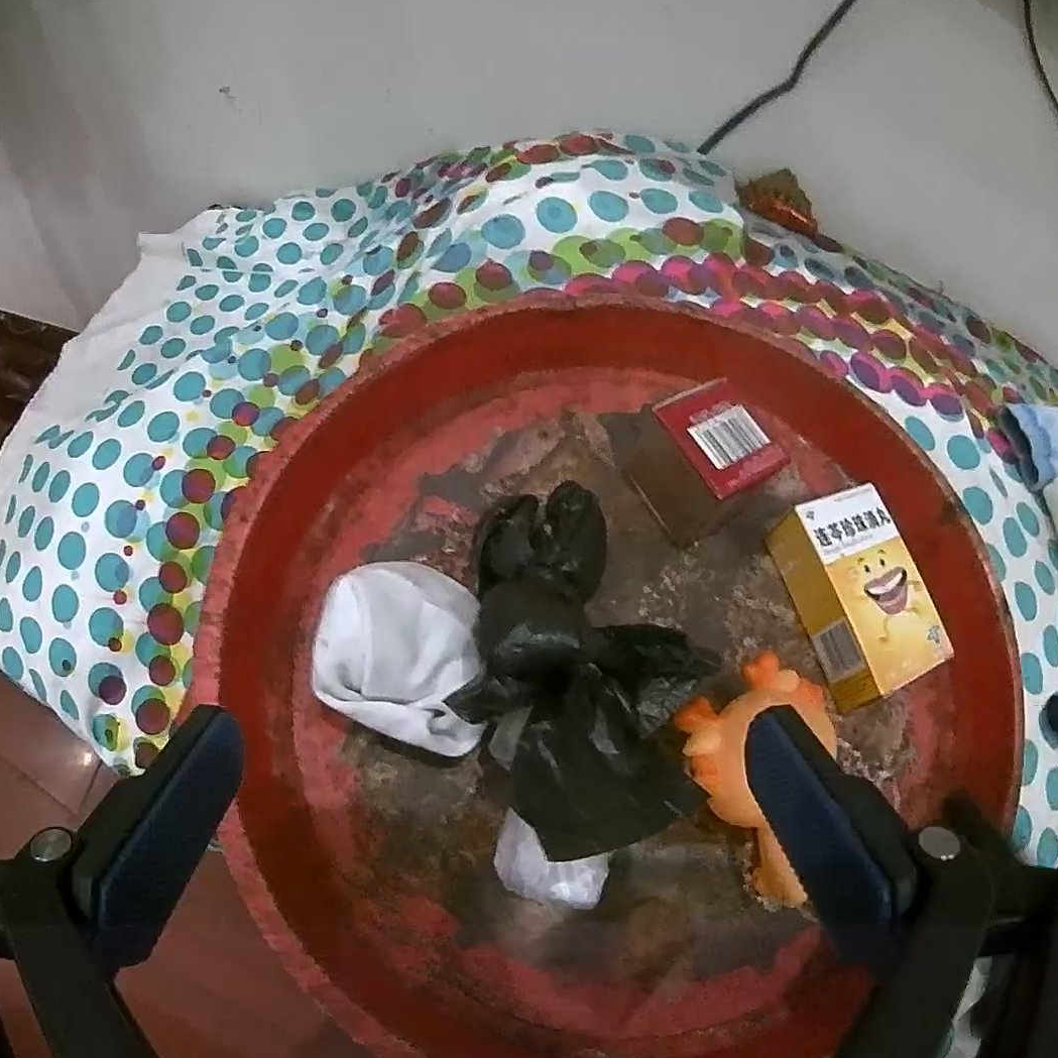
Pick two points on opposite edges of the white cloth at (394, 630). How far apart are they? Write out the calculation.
Physical span ≈ 5.4 cm
Endpoints: (392, 562), (398, 740)
Span in the image = √((398 - 392)² + (740 - 562)²) = 178 px
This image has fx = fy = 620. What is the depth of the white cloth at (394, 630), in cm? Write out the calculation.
Distance = focal length · physical span / span in the image = 620 · 5.4 / 178 = 18.8 cm
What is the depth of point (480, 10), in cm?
34.1
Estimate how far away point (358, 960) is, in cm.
16.1
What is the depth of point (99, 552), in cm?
33.9
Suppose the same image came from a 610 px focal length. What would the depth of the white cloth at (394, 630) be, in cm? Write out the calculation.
Distance = focal length · physical span / span in the image = 610 · 5.4 / 178 = 18.5 cm
